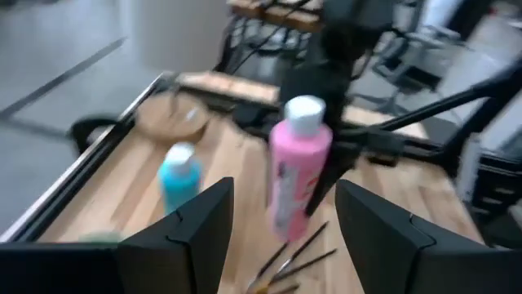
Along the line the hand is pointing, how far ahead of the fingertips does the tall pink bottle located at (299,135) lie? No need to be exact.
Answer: Approximately 11cm
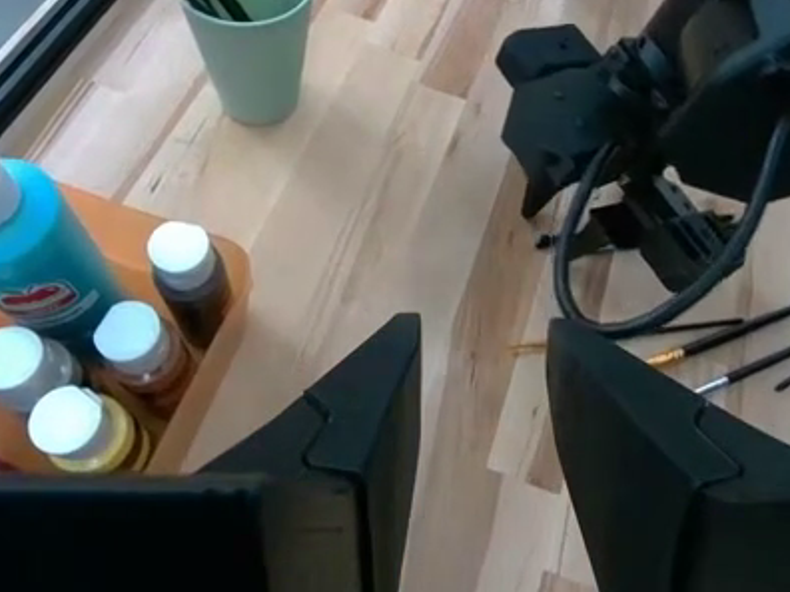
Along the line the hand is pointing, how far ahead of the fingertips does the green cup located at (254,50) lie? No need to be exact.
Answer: Approximately 30cm
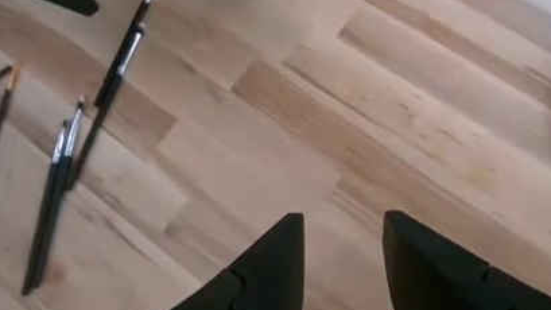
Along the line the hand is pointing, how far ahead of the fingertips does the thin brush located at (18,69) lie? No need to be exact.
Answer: Approximately 29cm
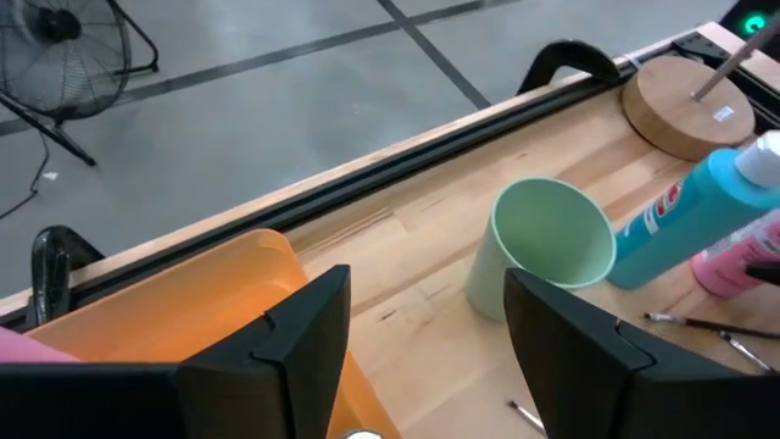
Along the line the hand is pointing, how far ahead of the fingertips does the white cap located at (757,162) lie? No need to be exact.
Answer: Approximately 14cm
